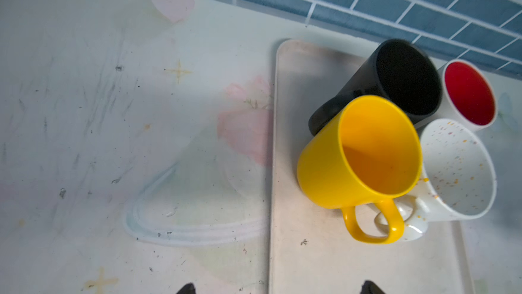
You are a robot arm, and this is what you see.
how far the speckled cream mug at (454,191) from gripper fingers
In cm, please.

Something like 23.4 cm.

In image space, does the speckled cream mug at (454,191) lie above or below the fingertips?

In the picture, the speckled cream mug at (454,191) is above the fingertips.

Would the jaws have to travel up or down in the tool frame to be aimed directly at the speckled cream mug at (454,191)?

Move the gripper down.

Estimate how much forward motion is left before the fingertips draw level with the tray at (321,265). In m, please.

0.097 m forward.

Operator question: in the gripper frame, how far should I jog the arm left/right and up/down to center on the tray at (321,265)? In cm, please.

Shift 5.2 cm to the right and 9.9 cm down.

